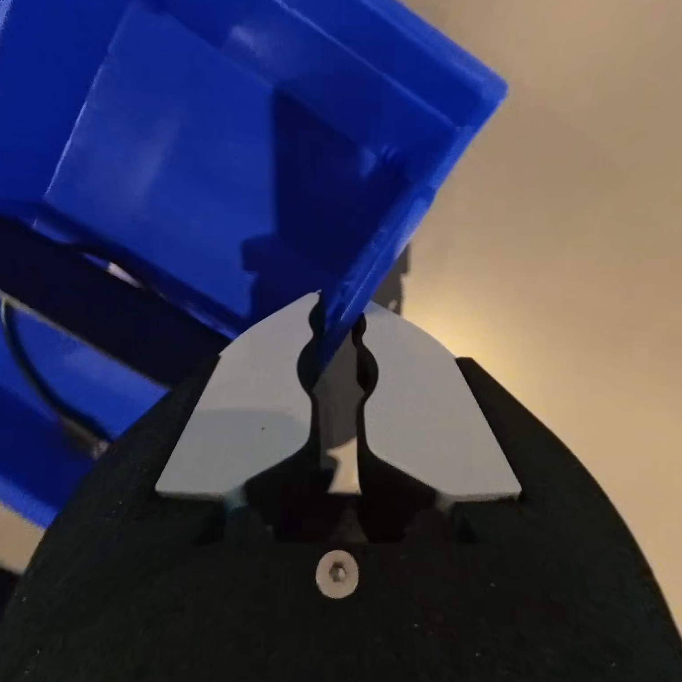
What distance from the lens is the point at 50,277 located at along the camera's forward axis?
169mm

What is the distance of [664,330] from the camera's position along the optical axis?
0.203 m

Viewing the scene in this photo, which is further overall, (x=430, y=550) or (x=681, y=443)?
(x=681, y=443)

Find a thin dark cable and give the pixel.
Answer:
[29, 371]

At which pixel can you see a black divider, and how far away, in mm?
[95, 283], 188 mm

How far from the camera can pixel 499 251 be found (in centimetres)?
20.2

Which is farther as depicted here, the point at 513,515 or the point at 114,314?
the point at 114,314

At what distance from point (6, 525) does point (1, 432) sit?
4.49 inches

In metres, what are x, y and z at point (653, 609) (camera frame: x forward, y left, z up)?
(0.051, -0.042, -0.036)

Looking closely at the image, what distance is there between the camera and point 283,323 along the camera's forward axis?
0.350ft

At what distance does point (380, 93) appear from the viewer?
0.456 feet

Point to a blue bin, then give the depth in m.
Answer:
[197,139], 0.198 m

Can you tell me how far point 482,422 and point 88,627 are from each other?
7.1cm

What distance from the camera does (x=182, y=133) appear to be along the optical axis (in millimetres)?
198

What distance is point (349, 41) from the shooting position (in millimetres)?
121

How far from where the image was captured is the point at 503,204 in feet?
0.643

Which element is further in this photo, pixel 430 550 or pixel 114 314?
pixel 114 314

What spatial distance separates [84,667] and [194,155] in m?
0.221

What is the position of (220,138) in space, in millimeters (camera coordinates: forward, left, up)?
(197, 68, 115)

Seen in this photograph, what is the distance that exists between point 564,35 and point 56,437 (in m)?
0.377
